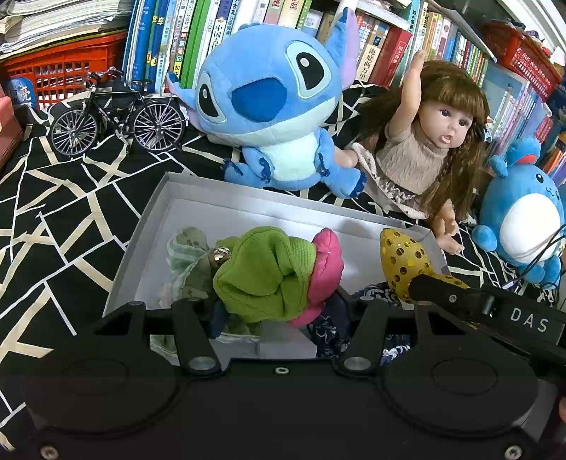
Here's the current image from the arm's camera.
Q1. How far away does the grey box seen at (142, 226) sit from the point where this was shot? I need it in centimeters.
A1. 18.0 cm

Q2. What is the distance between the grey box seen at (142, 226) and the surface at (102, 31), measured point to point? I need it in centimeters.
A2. 23.5 cm

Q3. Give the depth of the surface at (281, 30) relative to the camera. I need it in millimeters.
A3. 195 mm

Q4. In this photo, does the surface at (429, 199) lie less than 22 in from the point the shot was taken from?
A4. yep

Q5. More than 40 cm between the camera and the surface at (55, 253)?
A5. nope

